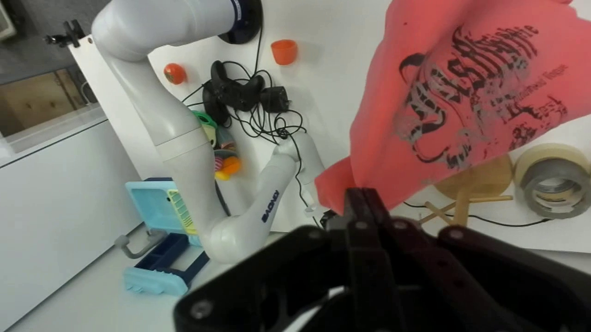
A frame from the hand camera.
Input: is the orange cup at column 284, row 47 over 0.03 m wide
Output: Yes
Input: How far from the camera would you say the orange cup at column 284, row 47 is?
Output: 0.770 m
